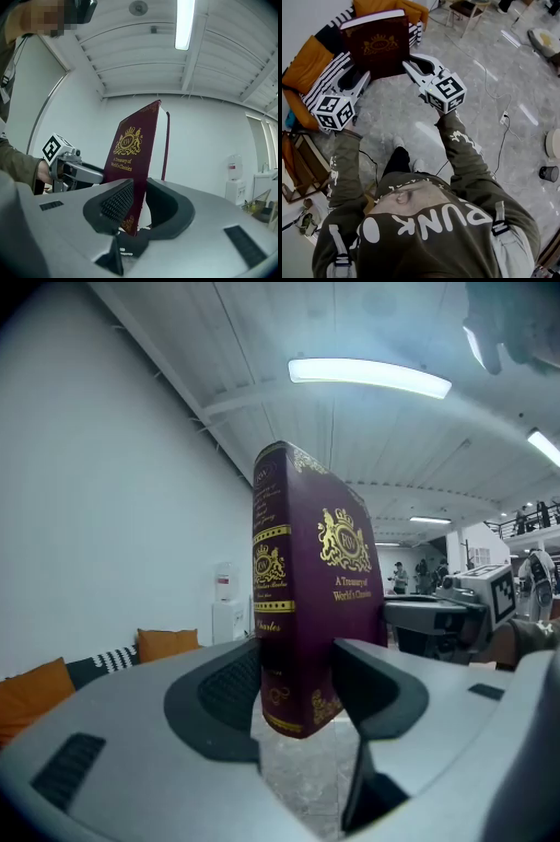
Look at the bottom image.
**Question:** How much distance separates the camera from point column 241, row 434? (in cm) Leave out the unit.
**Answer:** 163.5

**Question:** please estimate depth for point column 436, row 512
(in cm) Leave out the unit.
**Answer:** 297.5

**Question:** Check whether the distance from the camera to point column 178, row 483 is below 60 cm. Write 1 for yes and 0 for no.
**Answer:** 0

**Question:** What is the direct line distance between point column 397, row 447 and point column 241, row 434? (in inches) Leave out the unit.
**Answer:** 75.4

